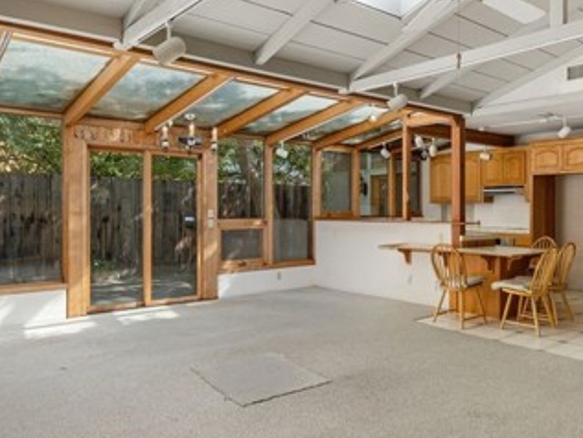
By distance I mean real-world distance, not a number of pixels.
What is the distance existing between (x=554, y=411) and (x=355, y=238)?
4.96m

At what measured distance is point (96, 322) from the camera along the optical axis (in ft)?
20.1

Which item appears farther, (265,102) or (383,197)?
(383,197)

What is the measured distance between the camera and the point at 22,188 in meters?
6.32

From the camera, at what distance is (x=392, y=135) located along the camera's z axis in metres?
8.11

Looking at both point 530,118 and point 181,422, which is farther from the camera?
point 530,118

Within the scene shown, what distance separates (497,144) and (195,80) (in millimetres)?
4918

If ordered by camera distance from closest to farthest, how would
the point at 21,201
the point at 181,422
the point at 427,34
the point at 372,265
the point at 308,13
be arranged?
the point at 181,422 < the point at 308,13 < the point at 427,34 < the point at 21,201 < the point at 372,265

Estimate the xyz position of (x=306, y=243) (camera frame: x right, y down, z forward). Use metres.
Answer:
(0.28, 0.40, 8.75)

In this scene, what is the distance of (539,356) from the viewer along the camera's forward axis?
172 inches

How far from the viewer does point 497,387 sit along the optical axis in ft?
11.9

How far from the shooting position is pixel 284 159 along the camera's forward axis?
834 centimetres

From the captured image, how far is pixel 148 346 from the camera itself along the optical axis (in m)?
5.06

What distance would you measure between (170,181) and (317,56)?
10.1 feet

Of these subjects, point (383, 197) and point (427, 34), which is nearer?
point (427, 34)

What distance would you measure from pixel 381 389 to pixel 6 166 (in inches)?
191

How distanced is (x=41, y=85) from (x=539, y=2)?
4.79 metres

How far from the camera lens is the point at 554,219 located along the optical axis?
7.97 meters

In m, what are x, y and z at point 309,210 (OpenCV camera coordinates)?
(0.34, -0.15, 8.72)

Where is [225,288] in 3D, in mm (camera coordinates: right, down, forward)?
(-898, 970, 7705)

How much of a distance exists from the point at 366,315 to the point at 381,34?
10.5 ft

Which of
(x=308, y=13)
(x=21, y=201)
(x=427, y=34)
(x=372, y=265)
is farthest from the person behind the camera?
(x=372, y=265)

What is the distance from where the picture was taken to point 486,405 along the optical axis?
3.32 meters
